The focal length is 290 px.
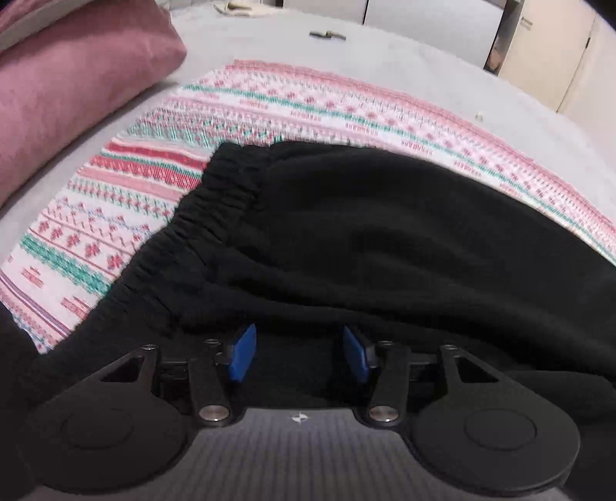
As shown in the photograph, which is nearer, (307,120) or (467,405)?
(467,405)

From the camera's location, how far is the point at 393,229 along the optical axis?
17.8 centimetres

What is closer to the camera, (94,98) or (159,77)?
(94,98)

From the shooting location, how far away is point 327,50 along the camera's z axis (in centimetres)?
51.5

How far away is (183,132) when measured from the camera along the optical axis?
271mm

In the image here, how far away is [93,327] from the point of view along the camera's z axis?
0.123 metres

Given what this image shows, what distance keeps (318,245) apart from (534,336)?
16.0cm

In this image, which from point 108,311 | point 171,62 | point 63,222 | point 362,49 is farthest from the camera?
point 362,49

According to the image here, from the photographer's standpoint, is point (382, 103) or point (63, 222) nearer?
point (63, 222)

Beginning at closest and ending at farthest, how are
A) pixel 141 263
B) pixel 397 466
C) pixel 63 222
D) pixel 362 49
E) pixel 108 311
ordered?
pixel 397 466 < pixel 108 311 < pixel 141 263 < pixel 63 222 < pixel 362 49

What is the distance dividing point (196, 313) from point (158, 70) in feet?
1.162

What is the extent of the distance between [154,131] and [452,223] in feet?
1.042

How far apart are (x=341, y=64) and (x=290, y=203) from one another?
44.3cm

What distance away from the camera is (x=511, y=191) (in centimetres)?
27.9

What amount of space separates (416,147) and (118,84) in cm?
37.4

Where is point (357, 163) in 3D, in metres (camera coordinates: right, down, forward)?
(0.044, -0.075, 0.208)

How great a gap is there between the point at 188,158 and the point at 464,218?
0.253 m

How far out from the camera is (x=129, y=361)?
0.079 metres

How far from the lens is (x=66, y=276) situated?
0.166m

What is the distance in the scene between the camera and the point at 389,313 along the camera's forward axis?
148 millimetres

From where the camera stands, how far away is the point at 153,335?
0.431 ft

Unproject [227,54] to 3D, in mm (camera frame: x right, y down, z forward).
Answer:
(-145, -416, 446)

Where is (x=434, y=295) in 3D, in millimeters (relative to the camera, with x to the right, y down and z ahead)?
(81, 20, 157)
